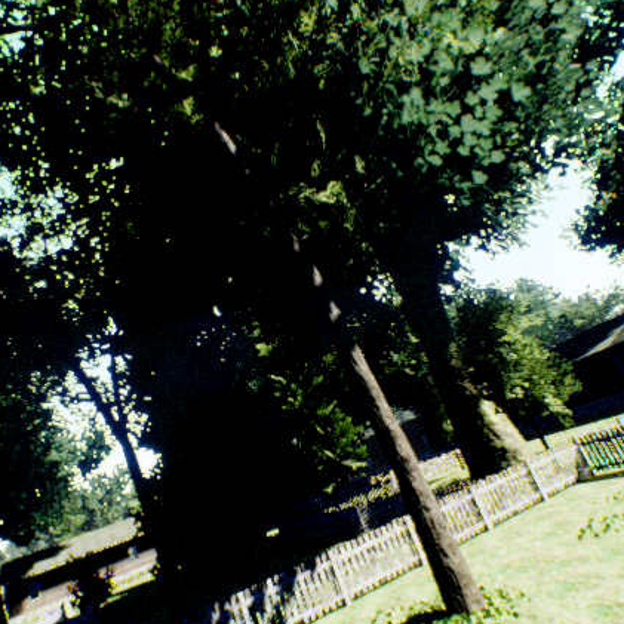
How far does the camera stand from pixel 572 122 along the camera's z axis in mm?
18846

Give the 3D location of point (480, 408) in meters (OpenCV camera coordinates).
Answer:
(8.14, 4.80, 23.57)

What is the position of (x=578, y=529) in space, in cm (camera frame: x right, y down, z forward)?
(590, 490, 1077)

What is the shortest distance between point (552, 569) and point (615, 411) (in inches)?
1292

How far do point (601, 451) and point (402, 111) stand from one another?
43.7 feet

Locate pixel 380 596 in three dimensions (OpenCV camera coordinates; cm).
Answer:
(161, 694, 1130)

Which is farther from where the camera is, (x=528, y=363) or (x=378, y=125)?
(x=528, y=363)

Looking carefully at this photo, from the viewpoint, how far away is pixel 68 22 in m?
9.34

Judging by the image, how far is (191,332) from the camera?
27755 millimetres

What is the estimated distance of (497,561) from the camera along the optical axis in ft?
35.5

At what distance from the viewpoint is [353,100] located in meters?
14.5

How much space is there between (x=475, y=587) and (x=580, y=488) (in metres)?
8.49

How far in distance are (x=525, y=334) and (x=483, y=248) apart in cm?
3662

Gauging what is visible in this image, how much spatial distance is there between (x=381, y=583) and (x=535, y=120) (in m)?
15.9

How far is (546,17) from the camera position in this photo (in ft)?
88.3

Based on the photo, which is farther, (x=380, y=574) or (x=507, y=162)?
(x=507, y=162)

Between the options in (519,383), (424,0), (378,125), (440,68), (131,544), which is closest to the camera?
(424,0)

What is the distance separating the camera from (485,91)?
42.2 feet

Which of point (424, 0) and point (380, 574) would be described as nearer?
point (424, 0)

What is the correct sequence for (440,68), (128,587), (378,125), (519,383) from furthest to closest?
(128,587) > (519,383) > (378,125) > (440,68)

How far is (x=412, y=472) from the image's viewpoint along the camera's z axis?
9.28 meters

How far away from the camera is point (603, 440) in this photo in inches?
629

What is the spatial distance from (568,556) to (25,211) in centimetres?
1640
